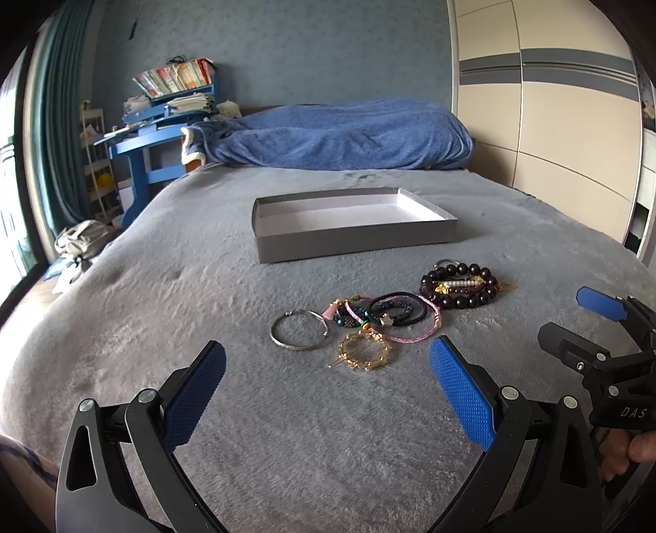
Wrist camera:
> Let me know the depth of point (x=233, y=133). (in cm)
Point (x=233, y=133) sits about 98.5cm away.
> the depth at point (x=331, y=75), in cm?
About 145.1cm.
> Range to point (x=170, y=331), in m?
I'd say 0.194m.
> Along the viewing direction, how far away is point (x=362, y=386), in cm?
It's roughly 15.6cm from the lens.
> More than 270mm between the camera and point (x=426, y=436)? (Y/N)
N
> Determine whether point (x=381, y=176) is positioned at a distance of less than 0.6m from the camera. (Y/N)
N
